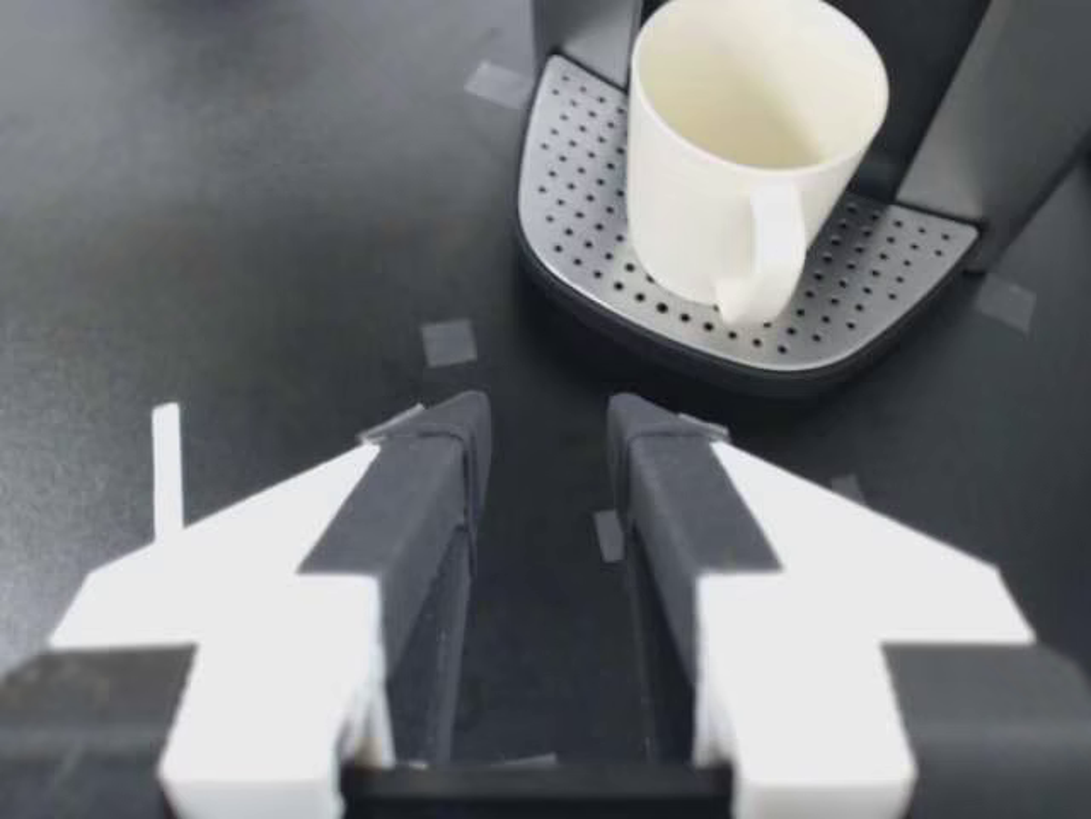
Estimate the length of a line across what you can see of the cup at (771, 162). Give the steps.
Actual size ≈ 7.4 cm
Edges: (629, 162), (860, 162)
Apparent size = 860 − 629 = 231 px
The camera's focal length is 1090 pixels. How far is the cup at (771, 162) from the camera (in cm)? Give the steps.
Depth = focal length × actual size / apparent size = 1090 × 7.4 / 231 = 34.9 cm
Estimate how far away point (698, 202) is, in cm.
34.1
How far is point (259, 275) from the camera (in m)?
0.43
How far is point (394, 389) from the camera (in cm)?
41.4
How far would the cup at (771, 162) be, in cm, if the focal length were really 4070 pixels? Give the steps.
Depth = focal length × actual size / apparent size = 4070 × 7.4 / 231 = 130.4 cm
